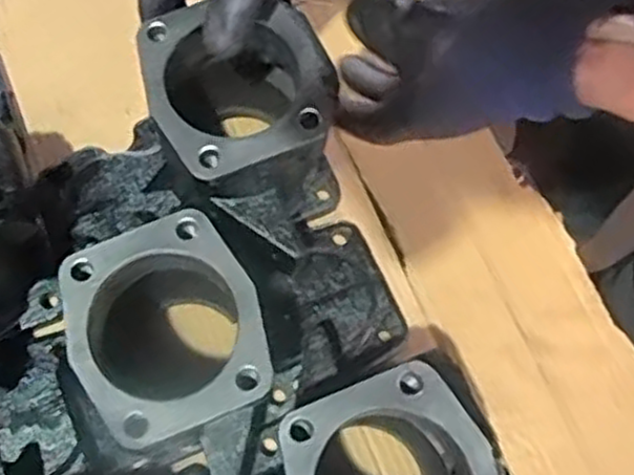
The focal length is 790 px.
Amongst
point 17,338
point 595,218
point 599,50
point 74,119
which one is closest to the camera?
point 599,50

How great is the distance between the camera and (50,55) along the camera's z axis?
21.98 inches

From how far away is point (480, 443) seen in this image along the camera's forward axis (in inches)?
14.60

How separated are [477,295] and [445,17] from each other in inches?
7.96

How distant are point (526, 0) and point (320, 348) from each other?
207 mm

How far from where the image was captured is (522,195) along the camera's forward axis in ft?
1.808

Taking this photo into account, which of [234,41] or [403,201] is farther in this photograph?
[403,201]

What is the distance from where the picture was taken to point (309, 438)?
0.367m

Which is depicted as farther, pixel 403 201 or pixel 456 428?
pixel 403 201

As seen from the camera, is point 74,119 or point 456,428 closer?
point 456,428

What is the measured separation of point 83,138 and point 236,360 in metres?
0.236

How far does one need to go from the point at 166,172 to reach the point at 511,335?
244mm

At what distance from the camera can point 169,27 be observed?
16.60 inches

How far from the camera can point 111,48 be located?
0.563m

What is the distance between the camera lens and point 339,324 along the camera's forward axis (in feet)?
1.613

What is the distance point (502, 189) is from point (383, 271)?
0.334 feet

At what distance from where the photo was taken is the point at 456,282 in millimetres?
526

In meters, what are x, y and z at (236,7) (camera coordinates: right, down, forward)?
(-0.041, -0.116, 0.394)

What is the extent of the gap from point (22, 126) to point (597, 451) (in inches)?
17.07

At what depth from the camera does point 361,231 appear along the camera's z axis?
531 millimetres

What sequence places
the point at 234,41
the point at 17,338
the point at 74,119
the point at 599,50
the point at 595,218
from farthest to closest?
the point at 595,218, the point at 74,119, the point at 17,338, the point at 234,41, the point at 599,50

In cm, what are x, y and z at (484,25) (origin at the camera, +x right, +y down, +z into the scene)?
(7.9, -10.1, 38.4)

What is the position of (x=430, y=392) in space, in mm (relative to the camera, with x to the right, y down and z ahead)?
(52, 72, 376)
